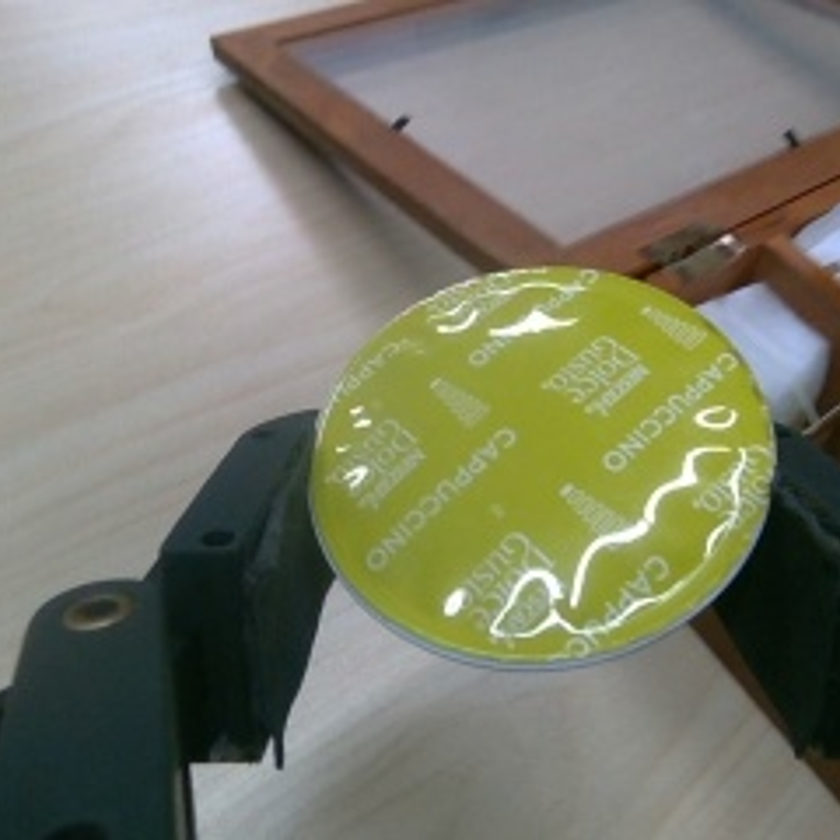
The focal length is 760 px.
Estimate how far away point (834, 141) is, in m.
0.235
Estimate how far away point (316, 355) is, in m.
0.221
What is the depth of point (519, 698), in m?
0.175
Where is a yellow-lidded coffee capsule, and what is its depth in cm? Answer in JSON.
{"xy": [547, 453], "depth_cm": 8.7}
